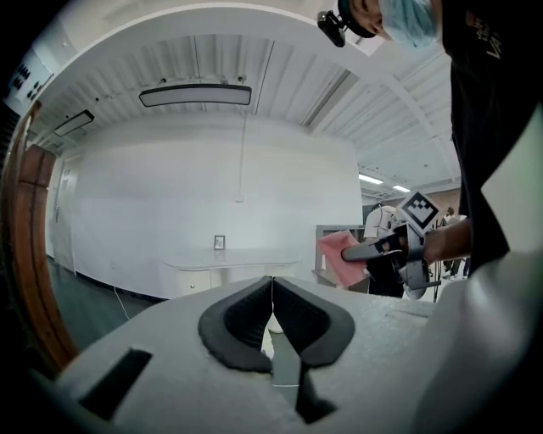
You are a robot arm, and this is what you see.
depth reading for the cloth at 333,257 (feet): 0.7
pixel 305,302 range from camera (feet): 0.2
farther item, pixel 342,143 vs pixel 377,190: pixel 377,190
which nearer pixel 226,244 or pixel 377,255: pixel 377,255
